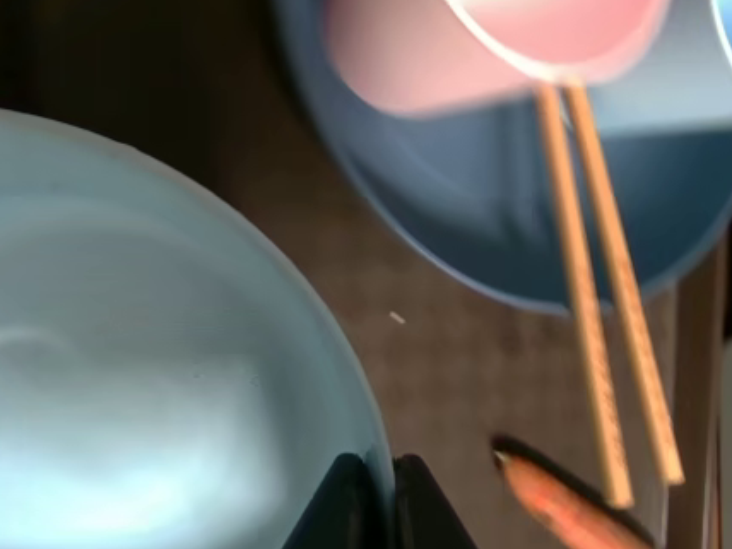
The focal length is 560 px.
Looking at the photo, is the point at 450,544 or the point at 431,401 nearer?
the point at 450,544

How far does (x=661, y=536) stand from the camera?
0.889ft

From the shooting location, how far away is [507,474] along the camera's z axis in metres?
0.224

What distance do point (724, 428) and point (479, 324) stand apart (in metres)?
0.164

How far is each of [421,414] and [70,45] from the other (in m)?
0.170

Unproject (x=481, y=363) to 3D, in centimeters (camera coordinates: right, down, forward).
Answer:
(4.7, 3.6, 22.5)

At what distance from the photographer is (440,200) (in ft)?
0.696

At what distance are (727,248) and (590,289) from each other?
15.5 centimetres

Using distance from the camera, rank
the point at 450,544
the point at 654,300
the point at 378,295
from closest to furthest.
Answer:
the point at 450,544 < the point at 378,295 < the point at 654,300

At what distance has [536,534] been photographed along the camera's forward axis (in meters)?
0.240

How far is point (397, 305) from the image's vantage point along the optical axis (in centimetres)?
20.9

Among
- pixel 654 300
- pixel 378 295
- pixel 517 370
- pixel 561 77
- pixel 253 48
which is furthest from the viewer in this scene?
pixel 654 300

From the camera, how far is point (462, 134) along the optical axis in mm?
215

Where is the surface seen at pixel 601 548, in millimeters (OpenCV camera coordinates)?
(99, 115, 229)

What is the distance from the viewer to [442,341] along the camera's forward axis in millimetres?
217

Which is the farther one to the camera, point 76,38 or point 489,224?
point 489,224

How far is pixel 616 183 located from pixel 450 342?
0.096 meters

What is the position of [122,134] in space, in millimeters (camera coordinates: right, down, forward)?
(-74, -42, 170)

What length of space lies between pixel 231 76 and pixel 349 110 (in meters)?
0.040

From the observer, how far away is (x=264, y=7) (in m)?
0.186

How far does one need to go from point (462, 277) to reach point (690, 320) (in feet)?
0.553

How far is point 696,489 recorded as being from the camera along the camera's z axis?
0.264 m

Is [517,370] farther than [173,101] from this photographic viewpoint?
Yes
